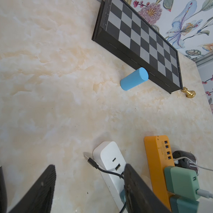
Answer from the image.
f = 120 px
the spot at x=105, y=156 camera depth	20 cm
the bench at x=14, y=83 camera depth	16 cm
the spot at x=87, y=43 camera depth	27 cm
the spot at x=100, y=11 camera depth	31 cm
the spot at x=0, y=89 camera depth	15 cm
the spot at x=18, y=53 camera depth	17 cm
